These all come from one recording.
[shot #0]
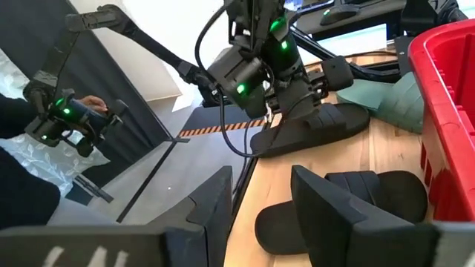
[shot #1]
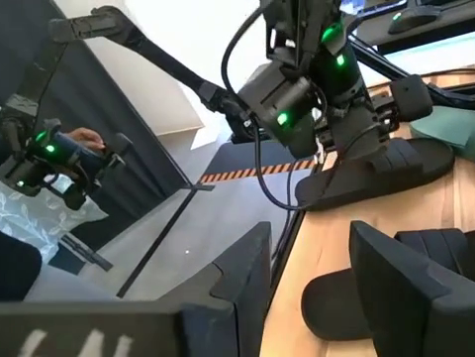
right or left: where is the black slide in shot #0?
Right
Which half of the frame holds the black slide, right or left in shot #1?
Right
